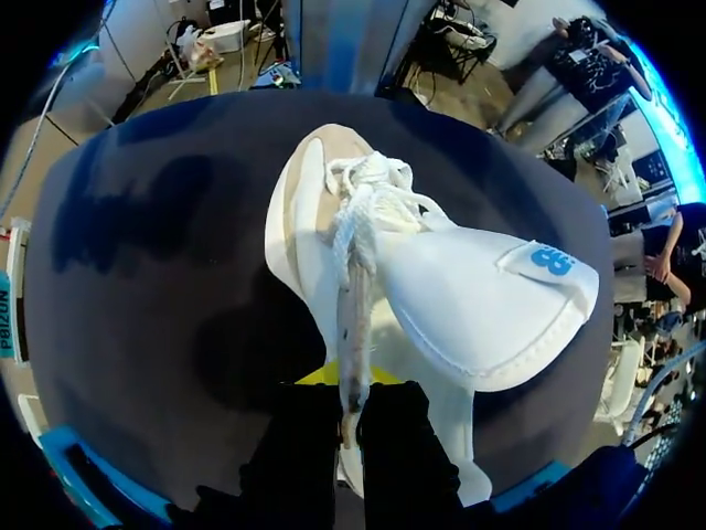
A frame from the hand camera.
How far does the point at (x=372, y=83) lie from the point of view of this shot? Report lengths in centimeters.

50.6

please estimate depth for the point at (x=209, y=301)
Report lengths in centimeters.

19.8

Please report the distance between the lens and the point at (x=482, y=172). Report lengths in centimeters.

26.2

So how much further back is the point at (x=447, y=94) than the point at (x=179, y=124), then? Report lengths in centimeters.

105.3

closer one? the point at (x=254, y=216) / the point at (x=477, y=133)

point at (x=254, y=216)

